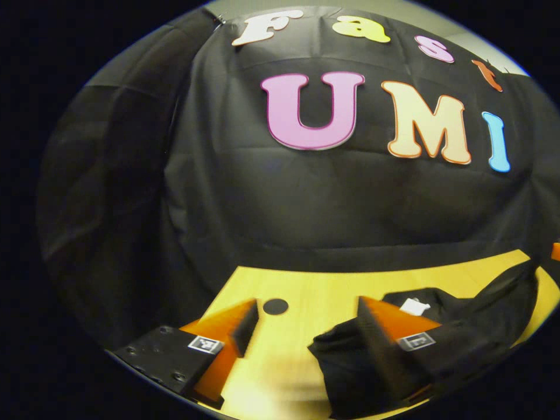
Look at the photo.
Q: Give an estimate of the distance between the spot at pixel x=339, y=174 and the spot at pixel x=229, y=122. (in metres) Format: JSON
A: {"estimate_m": 0.378}
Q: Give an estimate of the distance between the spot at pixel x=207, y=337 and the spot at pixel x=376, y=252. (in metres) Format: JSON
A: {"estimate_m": 0.584}
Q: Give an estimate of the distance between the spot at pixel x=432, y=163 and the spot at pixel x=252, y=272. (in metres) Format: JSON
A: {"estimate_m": 0.602}
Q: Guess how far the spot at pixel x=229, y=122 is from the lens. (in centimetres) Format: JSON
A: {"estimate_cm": 50.0}
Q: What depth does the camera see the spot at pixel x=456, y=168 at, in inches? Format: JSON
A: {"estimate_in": 14.0}
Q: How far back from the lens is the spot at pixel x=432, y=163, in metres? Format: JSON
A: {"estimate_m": 0.380}
